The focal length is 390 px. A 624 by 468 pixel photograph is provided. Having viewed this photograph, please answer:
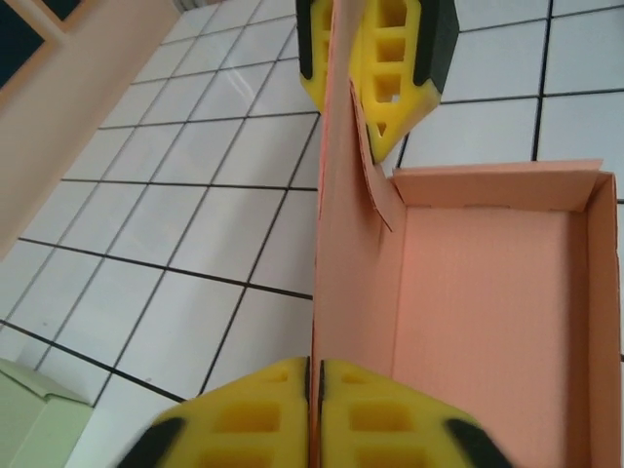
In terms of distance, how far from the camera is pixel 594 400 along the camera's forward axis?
0.180 meters

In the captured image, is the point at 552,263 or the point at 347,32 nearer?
the point at 347,32

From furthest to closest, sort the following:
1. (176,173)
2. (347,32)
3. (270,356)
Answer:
(176,173)
(270,356)
(347,32)

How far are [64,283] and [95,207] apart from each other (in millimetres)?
105

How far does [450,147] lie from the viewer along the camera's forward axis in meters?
0.312

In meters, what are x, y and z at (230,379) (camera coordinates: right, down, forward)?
(-0.059, 0.106, 0.283)

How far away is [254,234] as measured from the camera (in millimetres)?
350

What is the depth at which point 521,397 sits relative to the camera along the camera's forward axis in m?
0.196

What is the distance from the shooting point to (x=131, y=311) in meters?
0.362

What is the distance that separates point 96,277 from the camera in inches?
16.10

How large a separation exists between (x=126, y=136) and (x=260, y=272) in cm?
35.9

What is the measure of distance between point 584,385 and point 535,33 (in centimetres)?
30.3

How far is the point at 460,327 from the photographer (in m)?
0.215

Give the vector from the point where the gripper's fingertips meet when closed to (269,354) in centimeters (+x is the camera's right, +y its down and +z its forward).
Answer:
(-3.1, 5.2, 18.8)

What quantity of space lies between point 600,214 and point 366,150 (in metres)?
0.136

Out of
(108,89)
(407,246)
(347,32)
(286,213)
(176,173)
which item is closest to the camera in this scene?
(347,32)

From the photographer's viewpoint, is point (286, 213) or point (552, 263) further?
point (286, 213)

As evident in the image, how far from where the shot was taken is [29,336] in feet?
1.318

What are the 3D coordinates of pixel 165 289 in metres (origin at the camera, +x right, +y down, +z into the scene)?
(-0.135, 0.049, 0.359)

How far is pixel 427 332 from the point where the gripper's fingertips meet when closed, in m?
0.143

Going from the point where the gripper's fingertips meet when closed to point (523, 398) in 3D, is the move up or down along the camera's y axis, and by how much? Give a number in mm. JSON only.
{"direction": "down", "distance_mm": 49}

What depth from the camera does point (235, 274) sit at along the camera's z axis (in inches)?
13.16

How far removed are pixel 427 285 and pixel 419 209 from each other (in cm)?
5.2

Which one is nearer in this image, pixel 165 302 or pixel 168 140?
pixel 165 302

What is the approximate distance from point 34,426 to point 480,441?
0.340m

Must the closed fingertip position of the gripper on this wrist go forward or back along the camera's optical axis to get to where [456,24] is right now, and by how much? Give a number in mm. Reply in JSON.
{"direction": "forward", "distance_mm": 56}

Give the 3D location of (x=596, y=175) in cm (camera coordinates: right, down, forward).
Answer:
(14.0, -3.0, 18.7)
